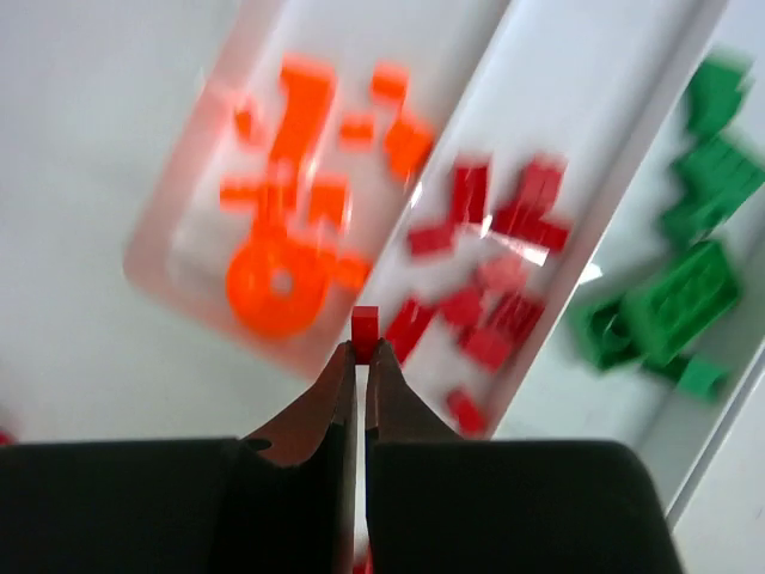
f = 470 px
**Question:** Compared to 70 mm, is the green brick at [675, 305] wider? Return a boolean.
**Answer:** False

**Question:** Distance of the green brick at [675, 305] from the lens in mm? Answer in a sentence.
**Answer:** The estimated depth of the green brick at [675, 305] from the camera is 206 mm.

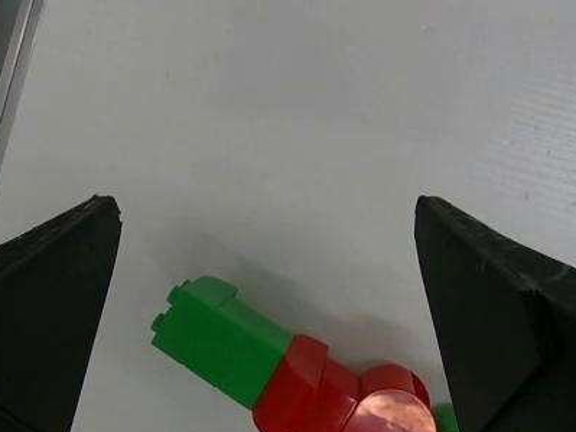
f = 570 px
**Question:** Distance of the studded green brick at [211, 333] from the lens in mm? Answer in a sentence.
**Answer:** The estimated depth of the studded green brick at [211, 333] from the camera is 263 mm.

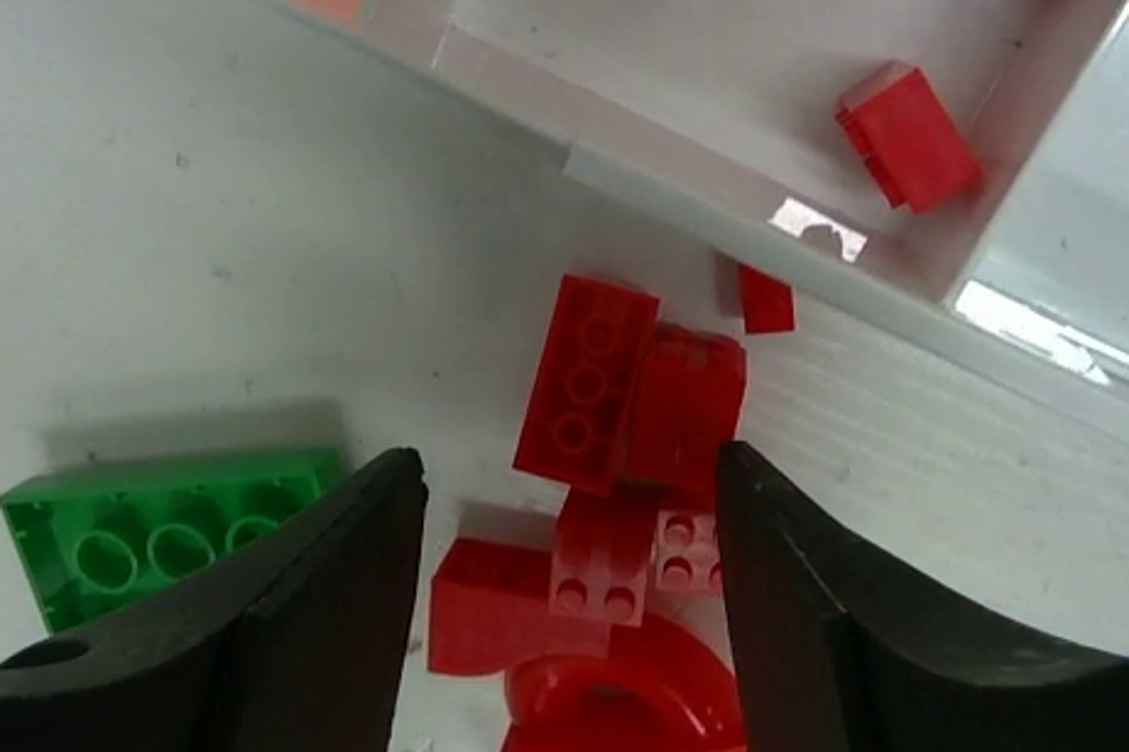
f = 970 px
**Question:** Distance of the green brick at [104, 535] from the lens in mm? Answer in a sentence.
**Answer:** The estimated depth of the green brick at [104, 535] from the camera is 177 mm.

